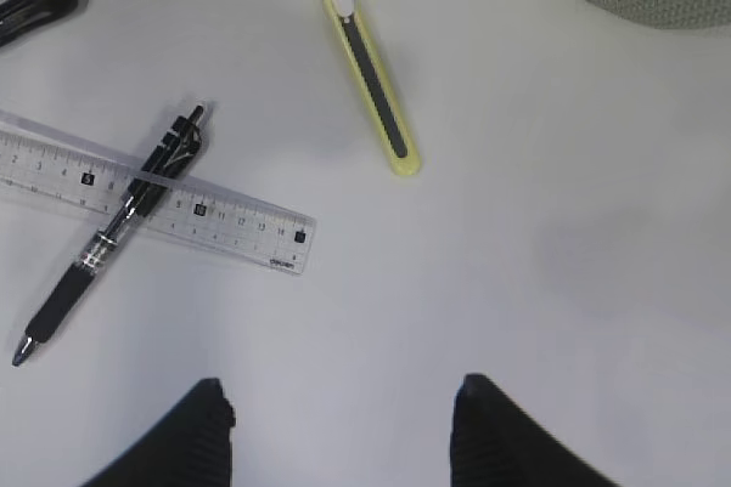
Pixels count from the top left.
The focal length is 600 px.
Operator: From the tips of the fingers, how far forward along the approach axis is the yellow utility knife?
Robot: 20.0 centimeters
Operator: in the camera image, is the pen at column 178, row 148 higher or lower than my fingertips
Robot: higher
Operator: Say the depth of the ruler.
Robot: 26.1 centimeters
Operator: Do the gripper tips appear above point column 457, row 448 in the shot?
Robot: yes
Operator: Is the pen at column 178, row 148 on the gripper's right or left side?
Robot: left
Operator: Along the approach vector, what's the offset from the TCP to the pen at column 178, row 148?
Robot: 17.8 centimeters
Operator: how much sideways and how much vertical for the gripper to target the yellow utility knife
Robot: 2.3 centimeters right; 3.0 centimeters up
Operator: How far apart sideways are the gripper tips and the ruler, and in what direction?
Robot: 13.9 centimeters left
